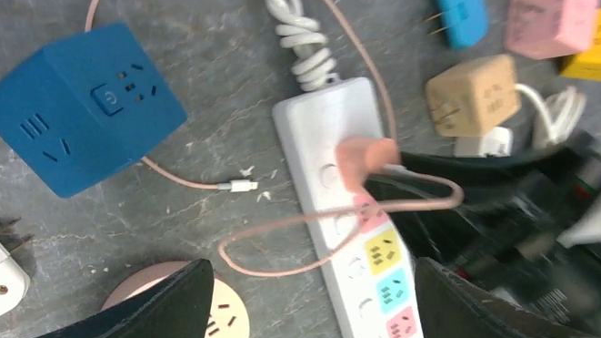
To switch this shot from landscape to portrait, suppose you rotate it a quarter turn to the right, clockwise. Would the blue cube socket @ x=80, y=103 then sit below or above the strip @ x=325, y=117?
above
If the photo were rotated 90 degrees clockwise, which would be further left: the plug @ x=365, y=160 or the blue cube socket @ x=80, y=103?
the plug
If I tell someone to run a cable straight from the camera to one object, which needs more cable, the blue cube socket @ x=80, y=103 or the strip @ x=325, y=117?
the strip
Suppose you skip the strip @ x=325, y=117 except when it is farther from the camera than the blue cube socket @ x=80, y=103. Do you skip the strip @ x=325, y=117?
no
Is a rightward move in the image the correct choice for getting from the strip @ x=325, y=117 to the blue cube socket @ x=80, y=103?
no
